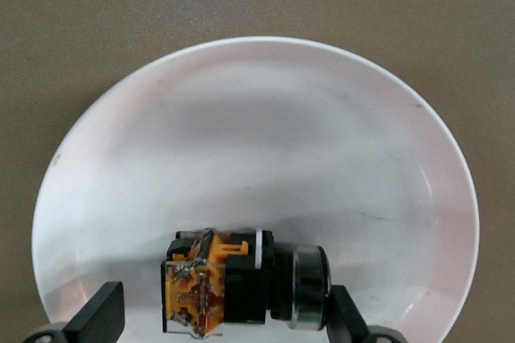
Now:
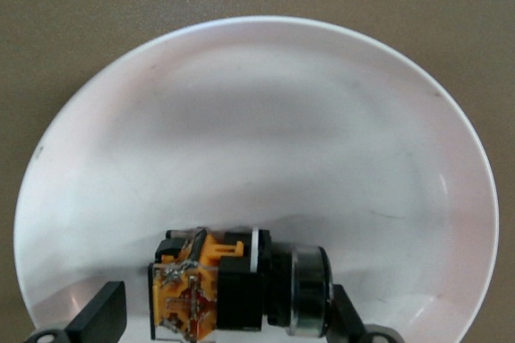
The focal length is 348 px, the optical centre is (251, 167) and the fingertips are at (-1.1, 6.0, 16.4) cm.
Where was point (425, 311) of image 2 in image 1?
[415, 307]
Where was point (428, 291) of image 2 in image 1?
[417, 288]
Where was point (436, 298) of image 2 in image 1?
[424, 295]
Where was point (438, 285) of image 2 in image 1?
[426, 282]
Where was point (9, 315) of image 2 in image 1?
[26, 308]
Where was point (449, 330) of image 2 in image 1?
[436, 324]
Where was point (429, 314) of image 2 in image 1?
[418, 310]
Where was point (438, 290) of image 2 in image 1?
[426, 287]
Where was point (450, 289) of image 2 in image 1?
[437, 286]
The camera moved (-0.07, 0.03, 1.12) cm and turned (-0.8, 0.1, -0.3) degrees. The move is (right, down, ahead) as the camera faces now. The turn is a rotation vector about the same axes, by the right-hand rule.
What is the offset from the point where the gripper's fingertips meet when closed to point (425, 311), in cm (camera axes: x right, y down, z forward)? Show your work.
Match in image 1: (415, 307)
Lens distortion: small, but there's too little parallax to triangulate reliably
Depth by eye ≈ 15.3 cm
Right of the camera ≈ 7.8 cm
Down from the camera ≈ 6.4 cm
Offset = (right, down, depth) − fingertips = (7.8, 6.4, 15.3) − (-1.1, 6.0, 16.4) = (8.9, 0.4, -1.1) cm
Between the fingers? no
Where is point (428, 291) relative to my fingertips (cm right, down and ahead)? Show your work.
Match in image 1: (417, 288)
Lens distortion: small
Without the rotation = (417, 288) rotated by (0.8, -0.1, 0.3) degrees = (415, 283)
Parallax in x = 415 − 428 = -13 px
Pixels from centre = 415 − 251 = 164 px
Depth = (focal length × move right − pixels from centre × move ahead) / parallax = (348 × (-0.07) − 164 × 1.12) / (-13) = (-24.36 − 183.68) / (-13) = -208.04 / (-13) = 16.0 cm
Right of the camera ≈ 8.3 cm
Down from the camera ≈ 5.8 cm
Offset = (right, down, depth) − fingertips = (8.3, 5.8, 16.0) − (-1.1, 6.0, 16.4) = (9.4, -0.2, -0.4) cm
Between the fingers? no
